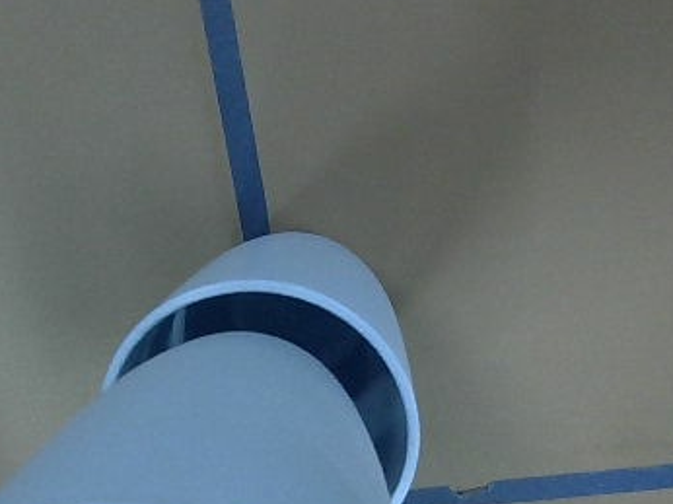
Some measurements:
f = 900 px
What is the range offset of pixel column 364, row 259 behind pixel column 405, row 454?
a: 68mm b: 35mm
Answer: a
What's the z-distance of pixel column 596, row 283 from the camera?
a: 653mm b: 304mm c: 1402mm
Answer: b
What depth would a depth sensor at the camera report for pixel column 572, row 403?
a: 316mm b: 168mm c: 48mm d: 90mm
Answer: a
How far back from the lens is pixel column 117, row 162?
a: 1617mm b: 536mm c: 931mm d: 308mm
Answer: d
